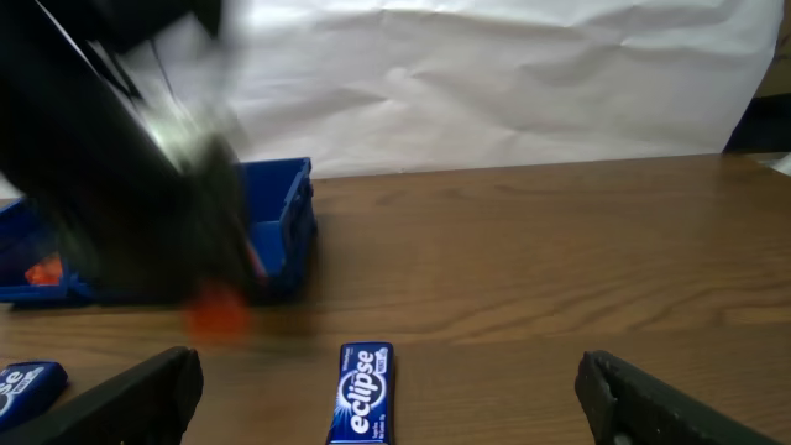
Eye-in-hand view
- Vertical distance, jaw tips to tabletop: 0.167 m
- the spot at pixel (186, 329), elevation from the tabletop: 0.000 m
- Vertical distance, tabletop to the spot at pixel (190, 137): 0.182 m
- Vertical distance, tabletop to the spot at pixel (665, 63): 0.133 m
